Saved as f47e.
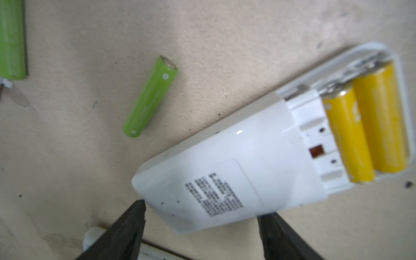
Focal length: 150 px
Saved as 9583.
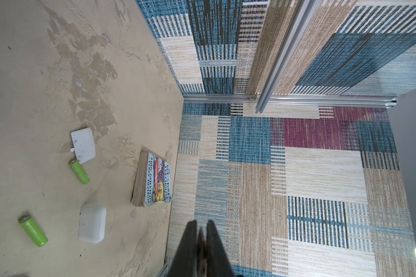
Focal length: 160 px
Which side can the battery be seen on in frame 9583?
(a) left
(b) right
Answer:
(a) left
